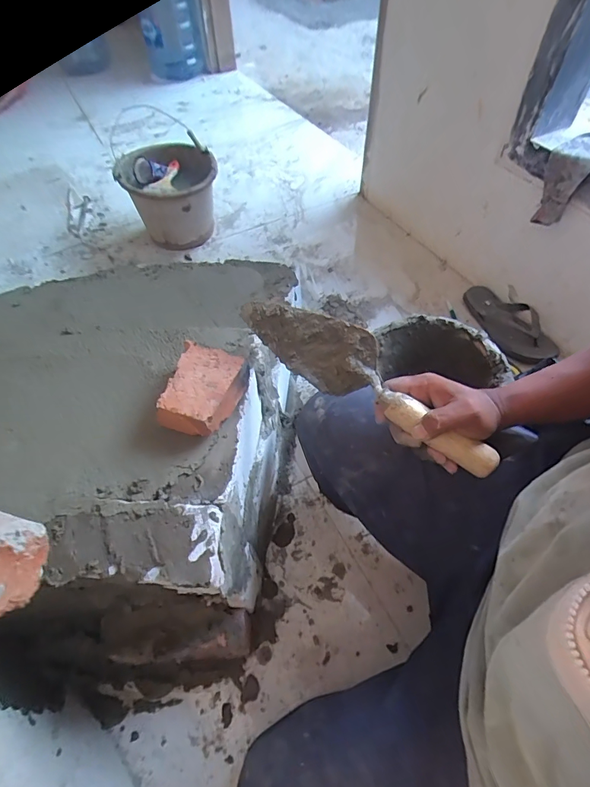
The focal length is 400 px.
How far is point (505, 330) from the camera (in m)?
0.92
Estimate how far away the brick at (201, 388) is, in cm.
47.1
